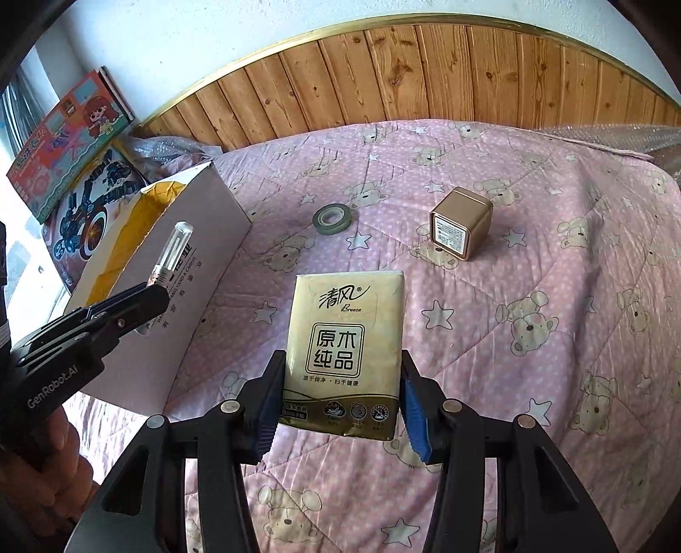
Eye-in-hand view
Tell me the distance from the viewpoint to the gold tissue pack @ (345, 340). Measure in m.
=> It's 0.106 m away.
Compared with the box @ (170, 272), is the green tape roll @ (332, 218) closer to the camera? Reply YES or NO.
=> NO
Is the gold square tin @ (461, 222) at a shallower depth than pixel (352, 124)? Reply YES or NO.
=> YES
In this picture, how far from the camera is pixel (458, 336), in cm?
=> The camera is 20.3 cm from pixel (458, 336).
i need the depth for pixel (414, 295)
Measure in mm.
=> Roughly 234 mm from the viewpoint.
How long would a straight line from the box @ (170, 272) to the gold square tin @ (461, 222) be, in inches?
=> That's roughly 9.2 in.
